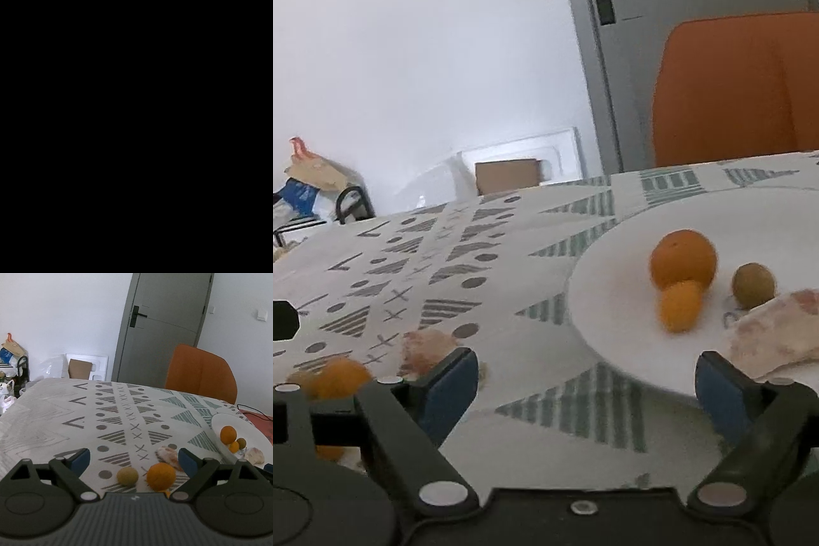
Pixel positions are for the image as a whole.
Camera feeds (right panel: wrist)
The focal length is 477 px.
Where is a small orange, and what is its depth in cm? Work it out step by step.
Position in the image: (680, 306)
Opposite edges: (674, 333), (685, 281)
Size in pixels = sqrt((685 - 674)**2 + (333 - 281)**2) = 53 px
Physical size ~ 3.0 cm
Depth = focal length * physical size / size in pixels = 477 * 3.0 / 53 = 27.0 cm
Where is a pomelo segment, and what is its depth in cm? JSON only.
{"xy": [806, 329], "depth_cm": 21.0}
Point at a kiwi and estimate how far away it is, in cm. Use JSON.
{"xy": [753, 285], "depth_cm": 24.7}
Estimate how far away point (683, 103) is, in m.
0.670
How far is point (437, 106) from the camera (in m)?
1.692
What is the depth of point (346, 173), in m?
1.836
